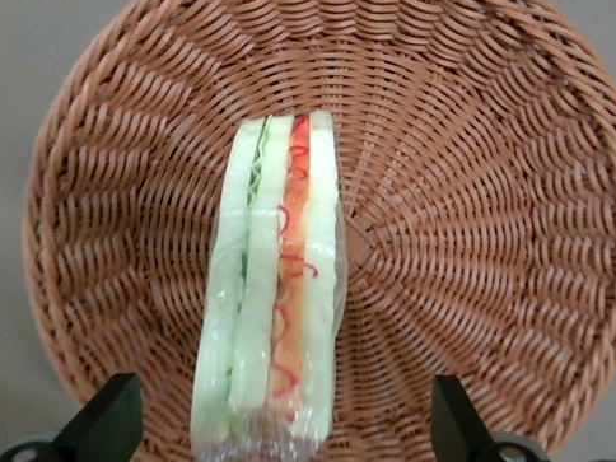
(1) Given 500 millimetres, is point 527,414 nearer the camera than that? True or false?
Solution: true
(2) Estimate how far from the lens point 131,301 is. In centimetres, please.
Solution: 27.1 centimetres
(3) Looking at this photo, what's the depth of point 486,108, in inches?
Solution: 10.2 inches
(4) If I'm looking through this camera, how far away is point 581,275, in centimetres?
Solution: 24.7 centimetres
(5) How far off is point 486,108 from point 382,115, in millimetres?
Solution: 57 millimetres
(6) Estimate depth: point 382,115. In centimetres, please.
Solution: 26.0 centimetres
